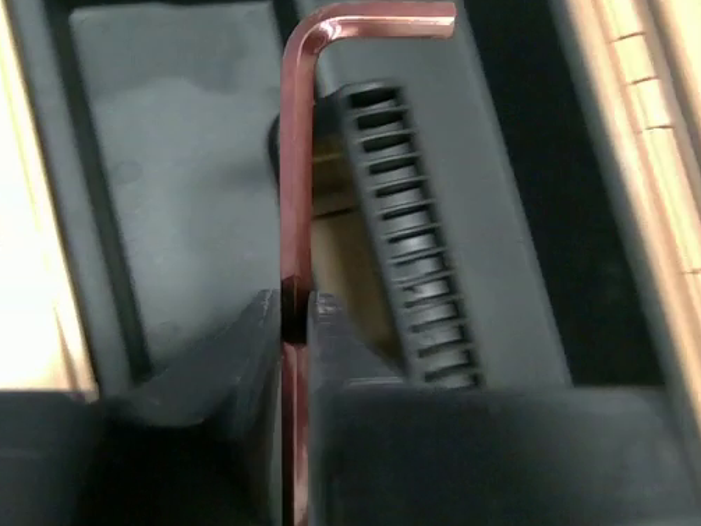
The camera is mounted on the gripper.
Operator: Estimate depth: the spot at (658, 123). [m]
Robot: Around 0.220 meters
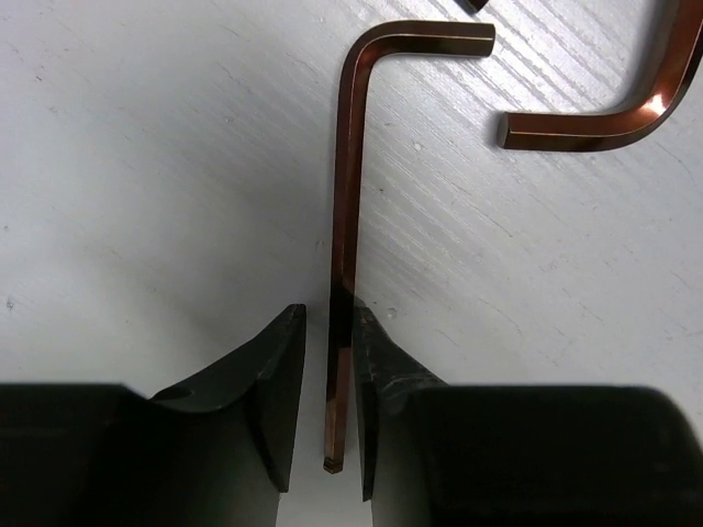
Operator: Estimate depth: the spot at (112, 219). [m]
Robot: Around 0.143 meters
